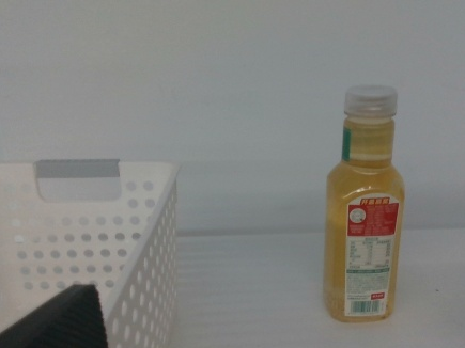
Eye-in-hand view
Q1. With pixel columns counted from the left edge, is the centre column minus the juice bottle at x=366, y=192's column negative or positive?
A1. negative

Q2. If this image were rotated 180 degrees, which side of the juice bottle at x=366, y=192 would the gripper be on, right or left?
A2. right

